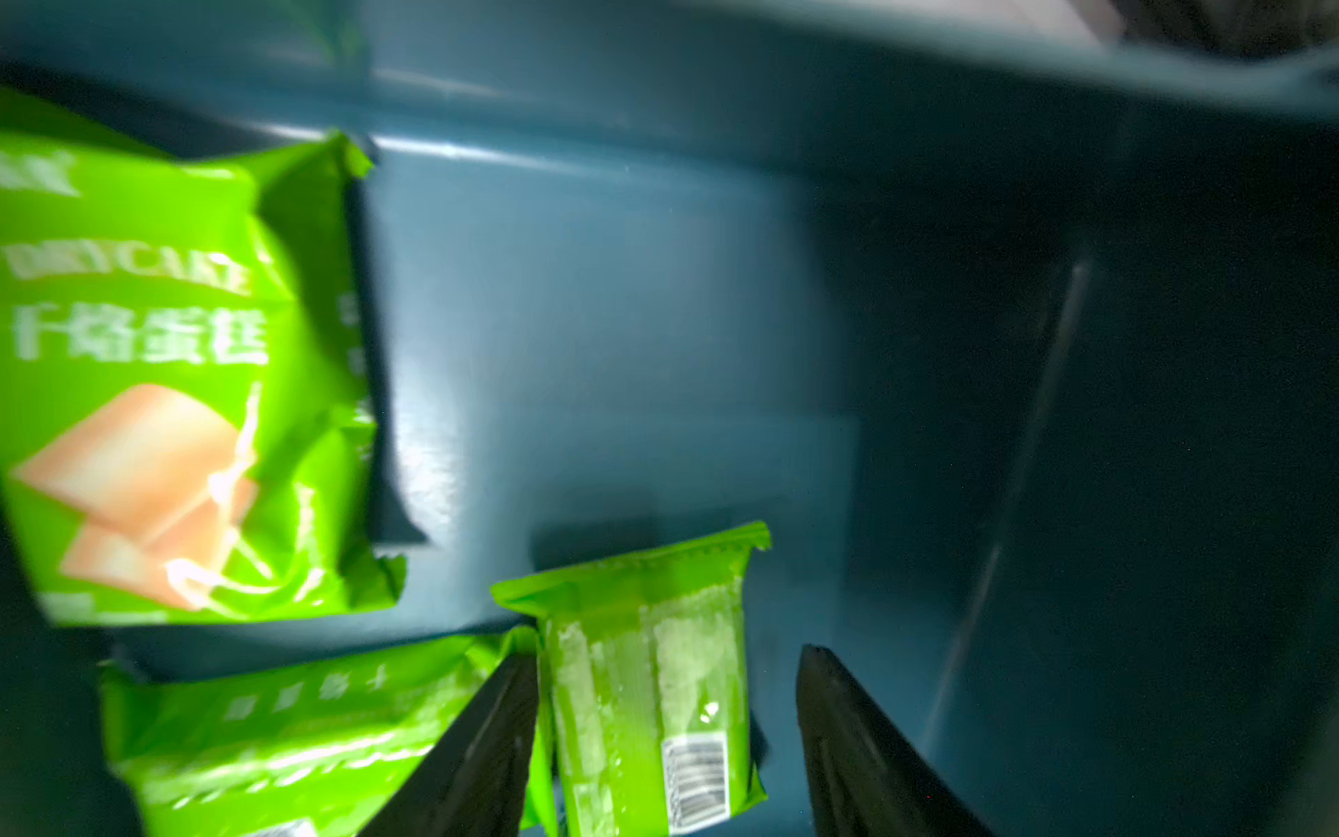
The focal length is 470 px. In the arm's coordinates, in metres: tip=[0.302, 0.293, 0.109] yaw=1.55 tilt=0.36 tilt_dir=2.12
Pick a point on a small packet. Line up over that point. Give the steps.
Small packet: pixel (653, 689)
Spot straight below the gripper: (660, 666)
Offset right in the picture ~ -0.002 m
Offset up in the picture ~ -0.005 m
Picture right, in the arm's axes = (cos(yaw), sin(yaw)) = (cos(1.55), sin(1.55)) = (0.021, 1.000)
Picture up, in the arm's axes = (-sin(yaw), cos(yaw)) = (-1.000, 0.021)
Move = offset right * picture right + offset up * picture up = -0.002 * (0.021, 1.000) + (-0.005) * (-1.000, 0.021) = (0.005, -0.002) m
Target = tip + move = (0.302, 0.293) + (0.005, -0.002) = (0.307, 0.291) m
Length of the move = sqrt(0.005**2 + (-0.002)**2) = 0.005 m
Lined up before the move (within 0.02 m)? 0.005 < 0.02, so yes
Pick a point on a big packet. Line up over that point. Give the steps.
Big packet: pixel (168, 397)
Spot straight below the gripper: (660, 666)
Offset right in the picture ~ -0.073 m
Offset up in the picture ~ 0.057 m
Picture right, in the arm's axes = (cos(yaw), sin(yaw)) = (cos(1.55), sin(1.55)) = (0.021, 1.000)
Picture up, in the arm's axes = (-sin(yaw), cos(yaw)) = (-1.000, 0.021)
Move = offset right * picture right + offset up * picture up = -0.073 * (0.021, 1.000) + 0.057 * (-1.000, 0.021) = (-0.059, -0.072) m
Target = tip + move = (0.302, 0.293) + (-0.059, -0.072) = (0.243, 0.221) m
Length of the move = sqrt((-0.059)**2 + (-0.072)**2) = 0.093 m
Lined up before the move (within 0.02 m)? 0.093 >= 0.02, so no
